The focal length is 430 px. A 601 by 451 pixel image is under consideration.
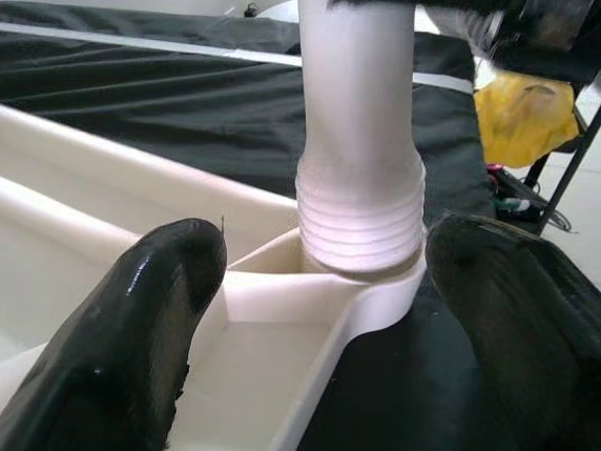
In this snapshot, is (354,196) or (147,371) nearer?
(147,371)

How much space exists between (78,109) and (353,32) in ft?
1.041

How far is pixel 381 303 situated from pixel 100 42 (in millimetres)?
463

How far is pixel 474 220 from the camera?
9.3cm

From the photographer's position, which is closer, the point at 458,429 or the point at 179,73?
the point at 458,429

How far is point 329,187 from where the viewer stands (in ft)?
0.560

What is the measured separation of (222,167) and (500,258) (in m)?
0.244

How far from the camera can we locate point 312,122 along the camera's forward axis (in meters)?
0.163

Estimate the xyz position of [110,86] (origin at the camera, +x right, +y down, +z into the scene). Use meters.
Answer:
(-0.176, -0.129, 0.391)

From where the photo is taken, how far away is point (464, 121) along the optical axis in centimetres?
37.1

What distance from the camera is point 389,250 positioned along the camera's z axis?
0.179 metres

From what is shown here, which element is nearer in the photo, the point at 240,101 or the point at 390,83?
the point at 390,83

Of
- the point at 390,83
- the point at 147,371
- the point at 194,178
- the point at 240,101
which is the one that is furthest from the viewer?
the point at 240,101

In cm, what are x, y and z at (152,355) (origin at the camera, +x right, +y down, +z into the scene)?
(-2.2, 2.0, 6.4)

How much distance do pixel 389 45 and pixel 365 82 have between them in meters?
0.014

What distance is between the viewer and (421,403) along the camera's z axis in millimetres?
181

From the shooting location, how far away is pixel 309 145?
171 millimetres

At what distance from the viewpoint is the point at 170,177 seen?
9.83 inches

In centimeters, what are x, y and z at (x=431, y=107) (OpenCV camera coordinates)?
(11.9, -10.8, 39.1)

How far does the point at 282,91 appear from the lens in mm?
393

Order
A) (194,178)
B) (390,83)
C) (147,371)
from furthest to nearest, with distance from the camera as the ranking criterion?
1. (194,178)
2. (390,83)
3. (147,371)

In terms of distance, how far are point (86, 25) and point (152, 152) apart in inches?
12.83
